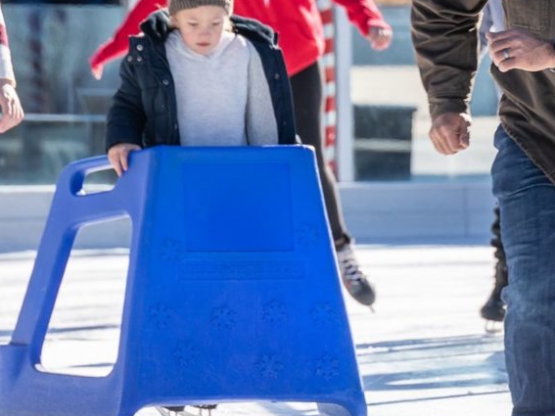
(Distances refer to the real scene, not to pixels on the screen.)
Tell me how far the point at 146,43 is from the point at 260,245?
0.66 m

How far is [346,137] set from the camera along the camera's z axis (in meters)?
25.1

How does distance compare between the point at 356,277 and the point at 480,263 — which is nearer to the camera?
the point at 356,277

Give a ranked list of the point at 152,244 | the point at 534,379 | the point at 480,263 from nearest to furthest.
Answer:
the point at 534,379 → the point at 152,244 → the point at 480,263

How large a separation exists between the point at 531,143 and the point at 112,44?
5.33 m

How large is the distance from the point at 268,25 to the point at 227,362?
2.32 metres

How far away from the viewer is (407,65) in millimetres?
25153

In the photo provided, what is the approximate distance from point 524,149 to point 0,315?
26.2 feet

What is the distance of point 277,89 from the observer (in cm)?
1416

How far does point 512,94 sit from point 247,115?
312cm

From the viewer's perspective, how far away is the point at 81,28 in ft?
79.9

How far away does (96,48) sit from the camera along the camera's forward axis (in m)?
24.5

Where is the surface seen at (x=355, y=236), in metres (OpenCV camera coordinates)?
(0.39, 0.14, 24.68)

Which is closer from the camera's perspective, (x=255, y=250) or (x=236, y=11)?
(x=255, y=250)

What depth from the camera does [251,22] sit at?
46.9 ft

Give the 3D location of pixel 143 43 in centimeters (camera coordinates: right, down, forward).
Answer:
(-38, -46, 1399)

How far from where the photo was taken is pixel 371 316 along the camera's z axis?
1887cm

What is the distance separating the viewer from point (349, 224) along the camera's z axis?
81.6 feet

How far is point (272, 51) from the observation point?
14232 millimetres

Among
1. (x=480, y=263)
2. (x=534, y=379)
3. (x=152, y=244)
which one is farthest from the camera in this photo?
(x=480, y=263)

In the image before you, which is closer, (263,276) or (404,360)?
(263,276)

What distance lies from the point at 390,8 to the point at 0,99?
11537 millimetres

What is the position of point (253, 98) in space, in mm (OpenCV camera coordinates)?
(-70, -312, 14111)
